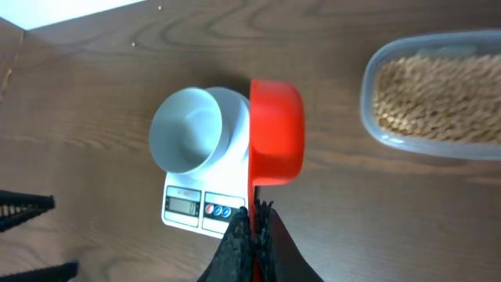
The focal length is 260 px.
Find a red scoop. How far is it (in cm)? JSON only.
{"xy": [275, 128], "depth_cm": 9.9}
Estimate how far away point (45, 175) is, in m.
0.587
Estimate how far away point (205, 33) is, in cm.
48.1
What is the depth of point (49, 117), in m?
0.635
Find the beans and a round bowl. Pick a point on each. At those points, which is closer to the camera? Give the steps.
Beans: pixel (438, 93), depth: about 25.6 cm
Round bowl: pixel (184, 128), depth: about 39.4 cm
Depths: 25.6 < 39.4
Closer: beans
